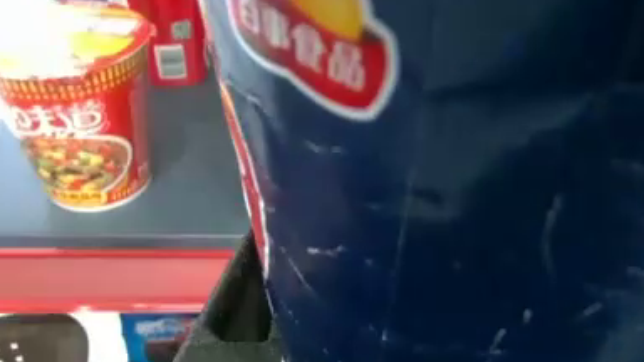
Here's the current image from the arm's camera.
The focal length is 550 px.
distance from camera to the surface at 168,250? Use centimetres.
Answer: About 33.5 cm.
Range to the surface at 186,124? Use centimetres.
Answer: About 43.0 cm.
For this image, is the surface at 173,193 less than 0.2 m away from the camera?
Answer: No.
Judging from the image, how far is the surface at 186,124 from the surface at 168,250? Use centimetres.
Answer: About 12.6 cm.
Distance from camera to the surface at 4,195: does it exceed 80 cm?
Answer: No.
